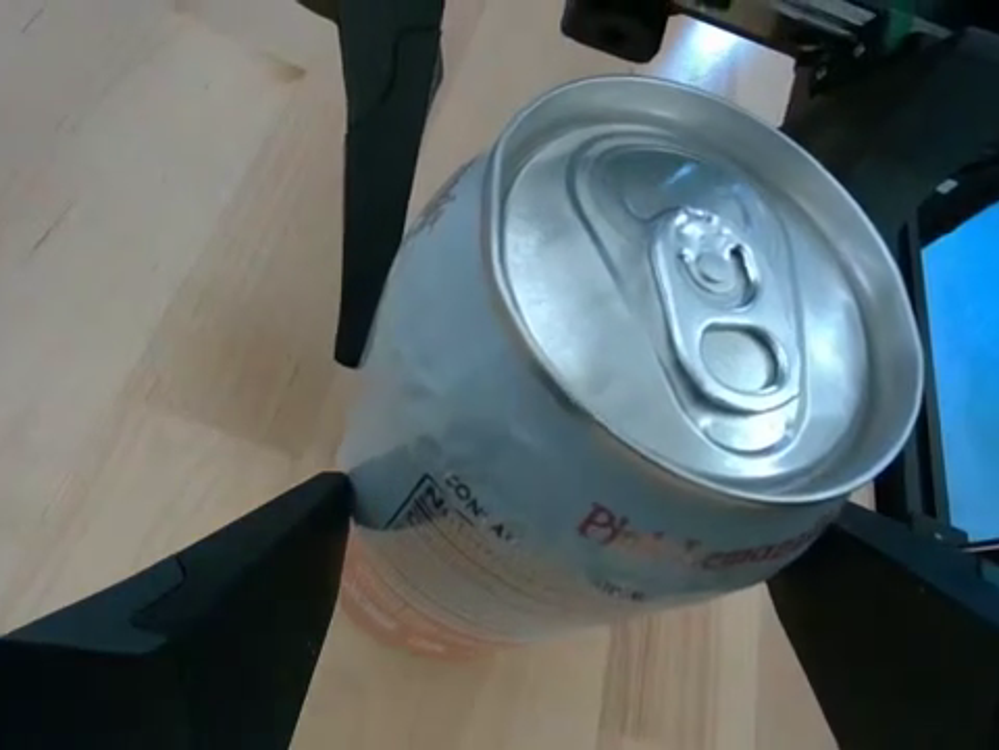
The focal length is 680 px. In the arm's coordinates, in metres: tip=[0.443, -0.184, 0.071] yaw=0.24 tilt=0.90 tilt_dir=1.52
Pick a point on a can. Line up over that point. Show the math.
Can: pixel (637, 398)
Going straight down, the gripper lands at: (542, 499)
Offset right in the picture ≈ -0.012 m, after correcting for the viewing angle (in raw pixels, the point is right of the landing spot)
Offset up in the picture ≈ -0.006 m, after correcting for the viewing angle (in raw pixels, the point is above the landing spot)
Picture right, in the arm's axes = (cos(yaw), sin(yaw)) = (cos(0.24), sin(0.24)) = (0.971, 0.238)
Picture up, in the arm's axes = (-sin(yaw), cos(yaw)) = (-0.238, 0.971)
Move = offset right × picture right + offset up × picture up = -0.012 × (0.971, 0.238) + (-0.006) × (-0.238, 0.971) = (-0.010, -0.009) m
Target = tip + move = (0.443, -0.184) + (-0.010, -0.009) = (0.433, -0.193) m
Distance to move = √((-0.010)² + (-0.009)²) = 0.013 m
Lined up already (within 0.02 m)? 0.013 < 0.02, so yes
